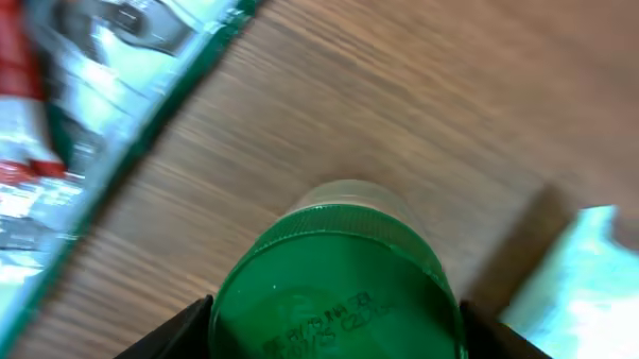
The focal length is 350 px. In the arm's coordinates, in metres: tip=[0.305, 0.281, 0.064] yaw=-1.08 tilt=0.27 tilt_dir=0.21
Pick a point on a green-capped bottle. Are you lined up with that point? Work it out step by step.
Green-capped bottle: pixel (338, 297)
Where the gripper would land: (335, 316)
Gap right in the image ≈ 0.000 m
Gap up in the image ≈ 0.013 m
Image right, in the arm's axes = (cos(yaw), sin(yaw)) = (cos(-1.08), sin(-1.08)) = (0.471, -0.882)
Image up, in the arm's axes = (-sin(yaw), cos(yaw)) = (0.882, 0.471)
Move = gap right × image right + gap up × image up = 0.000 × (0.471, -0.882) + 0.013 × (0.882, 0.471) = (0.011, 0.006) m
Goal = tip + move = (0.305, 0.281) + (0.011, 0.006) = (0.316, 0.287) m
Length of the move = √(0.011² + 0.006²) = 0.013 m
Lined up (within 0.02 m)? 0.013 < 0.02, so yes
